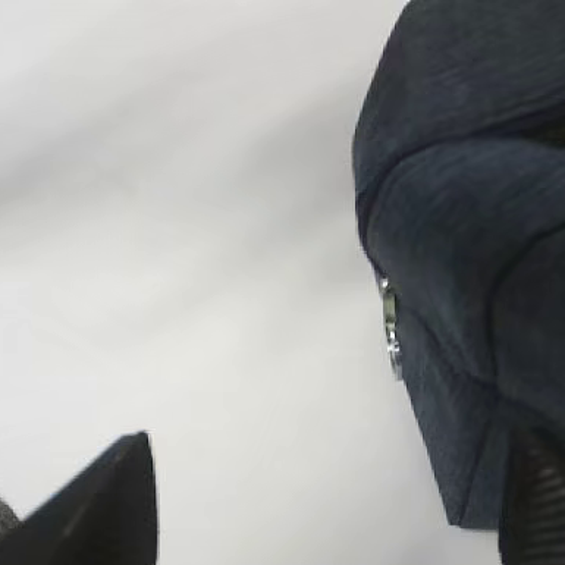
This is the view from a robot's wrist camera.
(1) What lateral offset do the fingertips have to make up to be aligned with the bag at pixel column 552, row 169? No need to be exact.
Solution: 5cm to the right
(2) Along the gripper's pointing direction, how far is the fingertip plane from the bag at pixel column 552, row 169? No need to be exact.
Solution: approx. 7cm
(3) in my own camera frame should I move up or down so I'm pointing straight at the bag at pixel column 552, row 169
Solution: up
